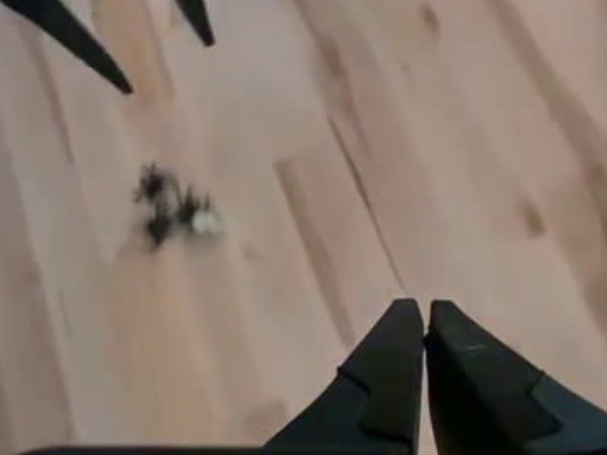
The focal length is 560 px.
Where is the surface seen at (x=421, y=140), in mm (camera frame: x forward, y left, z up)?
(330, -70, 51)

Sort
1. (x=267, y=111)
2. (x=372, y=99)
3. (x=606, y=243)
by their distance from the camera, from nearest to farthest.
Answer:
(x=606, y=243), (x=372, y=99), (x=267, y=111)

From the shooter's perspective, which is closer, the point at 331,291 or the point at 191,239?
the point at 331,291

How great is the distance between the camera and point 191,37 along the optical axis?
1.322 feet

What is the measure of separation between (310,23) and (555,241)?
0.686 ft

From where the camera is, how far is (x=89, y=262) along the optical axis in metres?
0.391

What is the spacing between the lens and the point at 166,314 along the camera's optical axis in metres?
0.363

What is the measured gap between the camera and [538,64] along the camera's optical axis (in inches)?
12.41

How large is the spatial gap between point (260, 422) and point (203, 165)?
0.165 meters

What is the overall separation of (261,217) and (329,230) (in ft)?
0.148

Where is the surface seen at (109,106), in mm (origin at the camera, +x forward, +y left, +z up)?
(413, 132, 84)

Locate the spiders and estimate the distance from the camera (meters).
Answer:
[168, 205], 0.379 meters

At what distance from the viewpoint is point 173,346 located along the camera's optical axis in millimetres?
357

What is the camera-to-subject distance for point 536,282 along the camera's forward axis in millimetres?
290

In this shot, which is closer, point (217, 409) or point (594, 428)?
point (594, 428)

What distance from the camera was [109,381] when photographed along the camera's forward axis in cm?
36.6

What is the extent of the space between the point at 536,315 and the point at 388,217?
100mm

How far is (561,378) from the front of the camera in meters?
0.276
